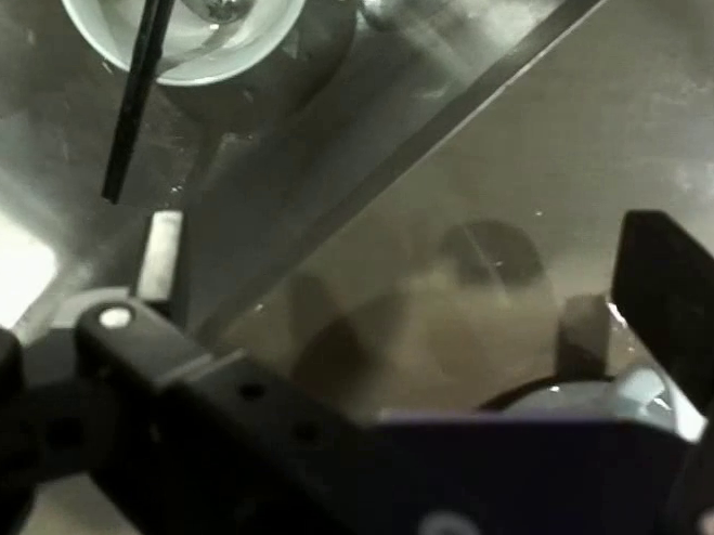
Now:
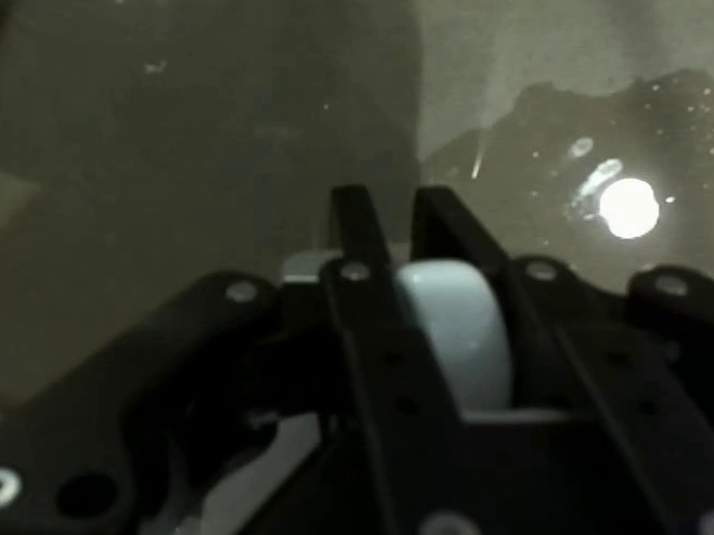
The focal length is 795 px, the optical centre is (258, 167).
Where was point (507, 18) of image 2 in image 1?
[572, 257]
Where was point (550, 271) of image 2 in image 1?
on the gripper
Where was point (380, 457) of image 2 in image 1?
on the gripper
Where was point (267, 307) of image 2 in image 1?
on the gripper
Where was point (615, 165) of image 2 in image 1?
hidden
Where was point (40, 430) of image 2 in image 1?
on the gripper
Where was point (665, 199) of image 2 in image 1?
out of view
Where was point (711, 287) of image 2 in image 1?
on the gripper
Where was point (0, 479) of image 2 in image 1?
on the gripper
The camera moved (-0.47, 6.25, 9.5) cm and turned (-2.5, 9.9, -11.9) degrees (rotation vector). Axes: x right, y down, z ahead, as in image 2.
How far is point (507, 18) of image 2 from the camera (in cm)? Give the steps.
In image 1: (572, 257)
Lens distortion: small
Corrected for the turn = (572, 257) rotated by (2.5, -9.9, 11.9) degrees = (402, 264)
Parallax in y = 264 - 18 = 246 px
Pixels from centre = 264 - 167 = 97 px
Depth = (focal length * move down - pixels from centre * move ahead) / parallax = (795 * 6.25 - 97 * 9.5) / 246 = (4968.75 - 921.5) / 246 = 4047.25 / 246 = 16.5 cm
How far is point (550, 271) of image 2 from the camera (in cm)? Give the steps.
In image 1: it moves with the camera, so can't triangulate
Estimated depth ~ 12.6 cm
